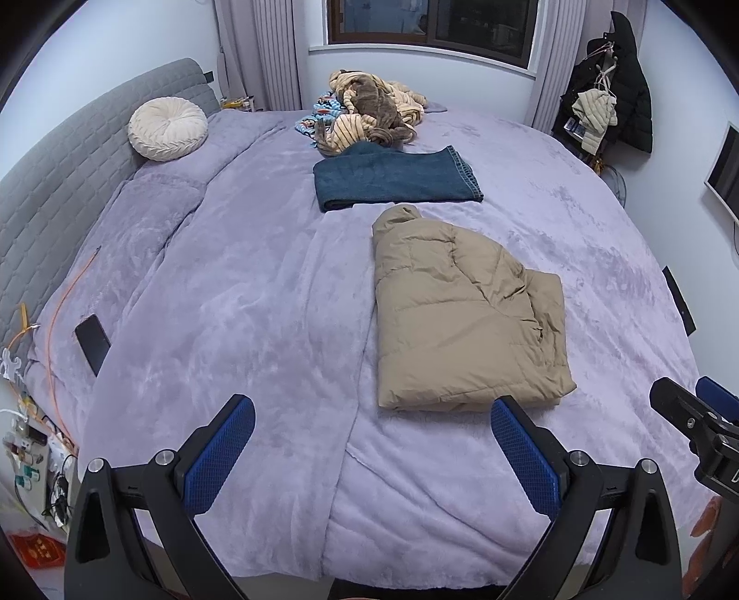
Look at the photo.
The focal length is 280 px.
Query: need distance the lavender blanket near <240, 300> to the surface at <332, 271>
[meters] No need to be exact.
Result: 0.18 m
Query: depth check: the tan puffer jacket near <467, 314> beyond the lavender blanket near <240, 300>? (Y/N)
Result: N
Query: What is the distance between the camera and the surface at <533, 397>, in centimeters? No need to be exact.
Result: 31 cm
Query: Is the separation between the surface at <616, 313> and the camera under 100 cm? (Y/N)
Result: Y
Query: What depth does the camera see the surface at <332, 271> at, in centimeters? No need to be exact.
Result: 54 cm
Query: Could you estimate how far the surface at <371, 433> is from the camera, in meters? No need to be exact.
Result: 0.39 m
